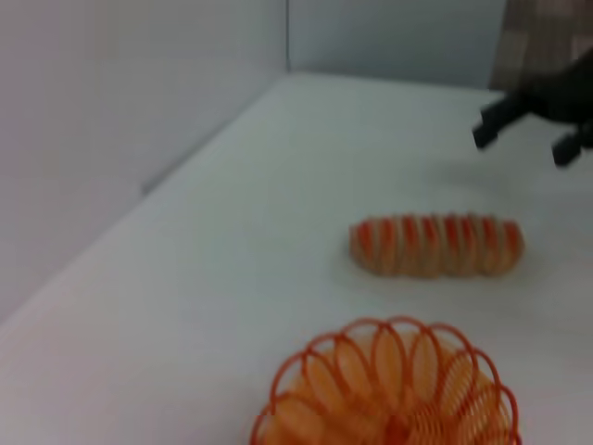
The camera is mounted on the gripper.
(1) Range to the surface at [278, 221]? Answer in m.
Solution: 0.54
(2) Could you estimate how far the surface at [180, 126] is from the camera? Answer in m.
Solution: 0.61
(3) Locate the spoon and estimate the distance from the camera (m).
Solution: not found
(4) the surface at [108, 273] vs the basket located at [397, 394], which is further away
Solution: surface at [108, 273]
